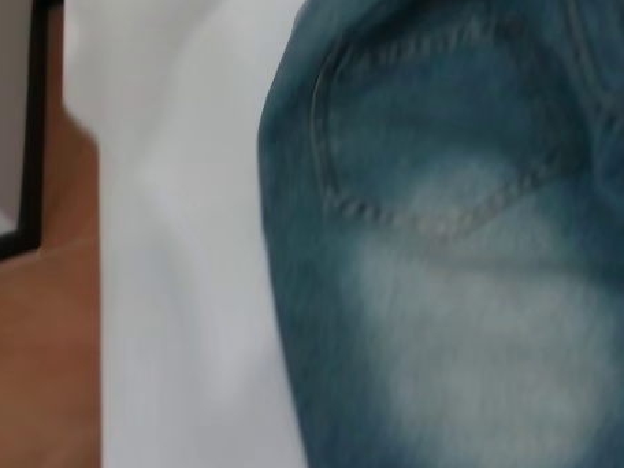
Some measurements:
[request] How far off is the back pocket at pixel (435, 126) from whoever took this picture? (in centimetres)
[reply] 40.0 centimetres
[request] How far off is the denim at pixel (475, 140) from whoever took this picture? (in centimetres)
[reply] 38.8 centimetres
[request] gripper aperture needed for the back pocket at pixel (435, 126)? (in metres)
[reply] 0.113 metres
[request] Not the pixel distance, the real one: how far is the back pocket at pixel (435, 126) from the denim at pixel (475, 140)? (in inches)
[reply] 0.8 inches
